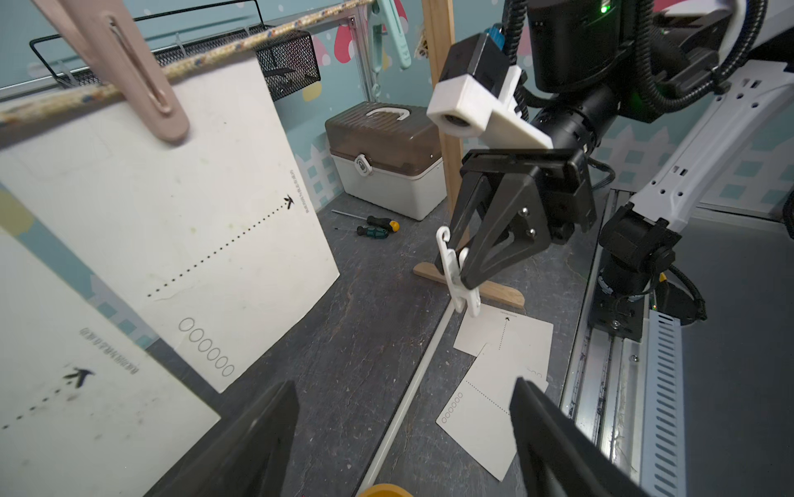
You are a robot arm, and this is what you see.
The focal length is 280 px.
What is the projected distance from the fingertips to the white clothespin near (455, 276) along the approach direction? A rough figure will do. 10 cm.
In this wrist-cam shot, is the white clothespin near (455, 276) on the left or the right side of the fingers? Right.
